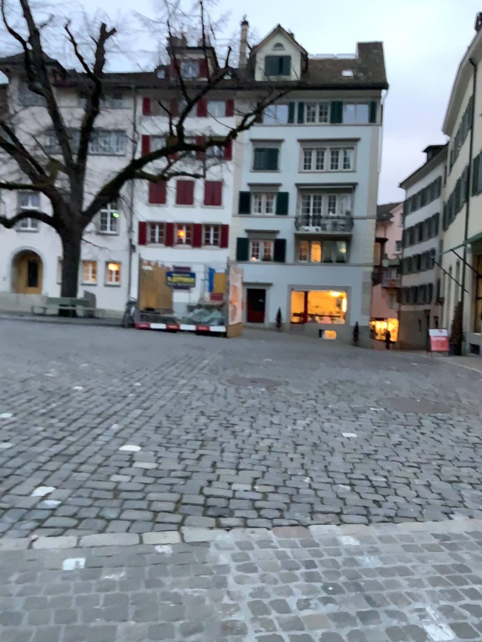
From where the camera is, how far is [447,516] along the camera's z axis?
127 inches

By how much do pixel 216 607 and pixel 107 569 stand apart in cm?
55

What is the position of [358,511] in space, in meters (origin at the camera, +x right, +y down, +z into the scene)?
(0.72, 1.20, 3.26)

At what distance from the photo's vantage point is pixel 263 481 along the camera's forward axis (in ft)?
12.2

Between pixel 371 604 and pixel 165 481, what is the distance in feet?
5.69

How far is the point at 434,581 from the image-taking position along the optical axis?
2445mm

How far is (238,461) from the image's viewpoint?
413 centimetres

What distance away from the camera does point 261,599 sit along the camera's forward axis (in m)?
2.22

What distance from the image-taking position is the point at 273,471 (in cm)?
394

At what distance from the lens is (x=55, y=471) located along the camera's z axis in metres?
3.68

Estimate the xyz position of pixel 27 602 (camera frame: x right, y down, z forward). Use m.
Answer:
(-0.83, 1.13, 2.11)

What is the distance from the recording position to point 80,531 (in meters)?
2.78

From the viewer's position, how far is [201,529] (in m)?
2.89

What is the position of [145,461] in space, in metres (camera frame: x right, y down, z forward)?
(-0.70, 1.10, 3.99)
